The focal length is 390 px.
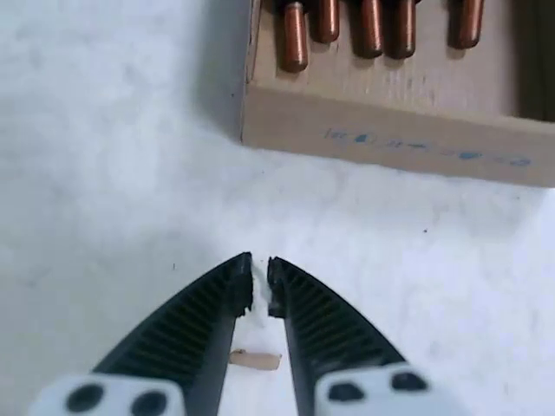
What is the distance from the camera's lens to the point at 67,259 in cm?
15.3

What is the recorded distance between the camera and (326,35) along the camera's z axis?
0.594 ft

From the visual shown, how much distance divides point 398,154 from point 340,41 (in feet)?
0.209

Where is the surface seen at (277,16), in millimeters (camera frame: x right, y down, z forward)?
(-3, -87, 178)

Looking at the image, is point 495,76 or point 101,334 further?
point 495,76

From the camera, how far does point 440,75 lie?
0.188 meters

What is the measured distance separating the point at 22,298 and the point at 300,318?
11.2cm

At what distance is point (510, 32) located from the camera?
7.77 inches

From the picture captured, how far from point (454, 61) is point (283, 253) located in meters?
0.125

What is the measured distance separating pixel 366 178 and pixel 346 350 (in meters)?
0.096

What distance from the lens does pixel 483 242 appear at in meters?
0.170

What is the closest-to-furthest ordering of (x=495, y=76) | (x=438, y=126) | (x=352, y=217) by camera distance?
(x=438, y=126) → (x=352, y=217) → (x=495, y=76)

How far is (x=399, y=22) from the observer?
18.5 cm

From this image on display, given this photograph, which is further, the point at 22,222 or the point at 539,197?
the point at 539,197

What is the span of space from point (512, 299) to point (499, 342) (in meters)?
0.019

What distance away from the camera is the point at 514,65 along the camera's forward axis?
194 millimetres

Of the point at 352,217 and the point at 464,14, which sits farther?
the point at 464,14

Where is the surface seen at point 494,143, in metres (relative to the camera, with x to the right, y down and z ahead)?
(0.080, -0.025, 0.150)

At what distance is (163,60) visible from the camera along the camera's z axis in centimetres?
17.6

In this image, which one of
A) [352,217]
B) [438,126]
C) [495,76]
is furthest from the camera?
[495,76]

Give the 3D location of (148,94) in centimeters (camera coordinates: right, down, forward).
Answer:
(-6.0, -5.0, 17.1)

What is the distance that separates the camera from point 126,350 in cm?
8.9

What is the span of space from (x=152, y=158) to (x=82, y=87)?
1.72 inches
